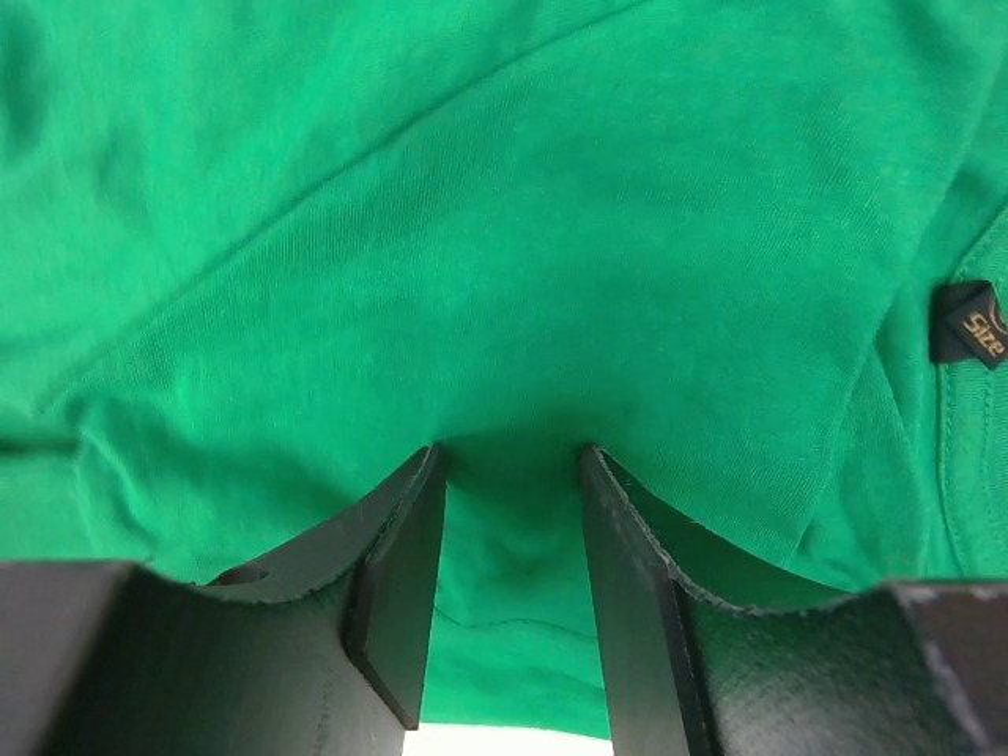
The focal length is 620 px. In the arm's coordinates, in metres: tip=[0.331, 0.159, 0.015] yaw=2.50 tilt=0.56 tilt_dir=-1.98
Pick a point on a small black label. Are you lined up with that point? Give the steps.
Small black label: pixel (967, 322)
Going straight down, the gripper lands at: (510, 462)
Gap right in the picture ≈ 0.096 m
Gap up in the picture ≈ 0.037 m
Picture right, in the arm's axes = (cos(yaw), sin(yaw)) = (cos(2.50), sin(2.50)) = (-0.801, 0.598)
Picture up, in the arm's axes = (-sin(yaw), cos(yaw)) = (-0.598, -0.801)
Move = gap right × picture right + gap up × picture up = 0.096 × (-0.801, 0.598) + 0.037 × (-0.598, -0.801) = (-0.099, 0.028) m
Goal = tip + move = (0.331, 0.159) + (-0.099, 0.028) = (0.232, 0.187) m
Distance to move = √((-0.099)² + 0.028²) = 0.103 m
Lined up (within 0.02 m)? 0.103 ≥ 0.02, so no
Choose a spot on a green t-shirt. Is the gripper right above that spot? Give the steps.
Green t-shirt: pixel (320, 237)
Going straight down, the gripper lands at: (510, 462)
Gap right in the picture ≈ -0.039 m
Gap up in the picture ≈ 0.053 m
Picture right, in the arm's axes = (cos(yaw), sin(yaw)) = (cos(2.50), sin(2.50)) = (-0.801, 0.598)
Picture up, in the arm's axes = (-sin(yaw), cos(yaw)) = (-0.598, -0.801)
Move = gap right × picture right + gap up × picture up = -0.039 × (-0.801, 0.598) + 0.053 × (-0.598, -0.801) = (0.000, -0.066) m
Goal = tip + move = (0.331, 0.159) + (0.000, -0.066) = (0.331, 0.093) m
Distance to move = √(0.000² + (-0.066)²) = 0.066 m
Lined up (within 0.02 m)? 0.066 ≥ 0.02, so no
